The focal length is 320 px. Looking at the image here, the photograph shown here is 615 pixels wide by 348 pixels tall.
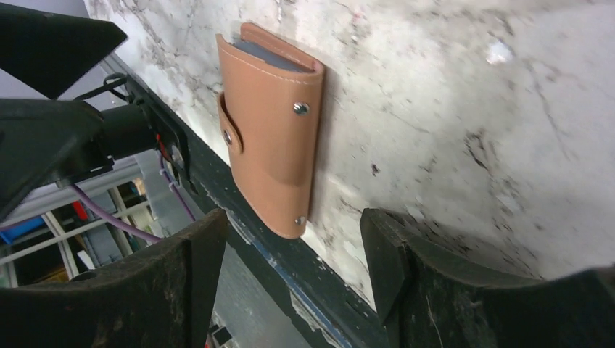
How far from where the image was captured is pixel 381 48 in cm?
11.2

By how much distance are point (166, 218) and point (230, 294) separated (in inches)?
11.57

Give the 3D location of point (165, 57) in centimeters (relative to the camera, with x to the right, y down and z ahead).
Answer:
(-13.6, -11.2, 29.5)

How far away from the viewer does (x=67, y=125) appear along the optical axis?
0.14m

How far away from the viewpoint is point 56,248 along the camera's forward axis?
7.180ft

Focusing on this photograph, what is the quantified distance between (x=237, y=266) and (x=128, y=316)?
329mm

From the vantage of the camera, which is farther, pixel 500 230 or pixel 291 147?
pixel 291 147

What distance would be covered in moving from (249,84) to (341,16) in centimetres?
5.5

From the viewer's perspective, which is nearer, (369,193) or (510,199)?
(510,199)

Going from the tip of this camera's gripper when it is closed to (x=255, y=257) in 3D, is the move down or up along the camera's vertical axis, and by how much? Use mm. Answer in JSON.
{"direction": "down", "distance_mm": 61}

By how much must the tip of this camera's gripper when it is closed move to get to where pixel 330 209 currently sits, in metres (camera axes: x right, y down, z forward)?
(0.018, 0.001, 0.030)

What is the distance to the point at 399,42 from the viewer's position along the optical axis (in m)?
0.11

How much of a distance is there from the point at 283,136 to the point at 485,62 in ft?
0.29

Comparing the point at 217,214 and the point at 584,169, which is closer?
the point at 584,169

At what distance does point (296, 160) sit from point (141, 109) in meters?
0.31

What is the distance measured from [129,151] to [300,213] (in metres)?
0.30

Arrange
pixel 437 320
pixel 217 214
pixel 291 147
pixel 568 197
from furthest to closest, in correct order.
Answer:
pixel 291 147 > pixel 217 214 > pixel 568 197 > pixel 437 320

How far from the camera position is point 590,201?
82mm

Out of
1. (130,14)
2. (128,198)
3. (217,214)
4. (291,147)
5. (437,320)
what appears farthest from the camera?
(128,198)

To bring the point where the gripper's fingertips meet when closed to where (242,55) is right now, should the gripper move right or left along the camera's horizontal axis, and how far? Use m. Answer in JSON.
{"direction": "left", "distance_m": 0.025}

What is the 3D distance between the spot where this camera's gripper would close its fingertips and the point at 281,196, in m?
0.03

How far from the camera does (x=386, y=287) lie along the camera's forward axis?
0.10 m

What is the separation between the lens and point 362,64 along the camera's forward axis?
0.12 m

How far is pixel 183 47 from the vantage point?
0.25 metres

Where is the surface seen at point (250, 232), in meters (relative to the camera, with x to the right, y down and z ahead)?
(-0.057, 0.054, 0.301)

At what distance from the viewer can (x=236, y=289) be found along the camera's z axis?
0.44 m

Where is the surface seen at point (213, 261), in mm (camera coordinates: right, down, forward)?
(-37, 32, 119)
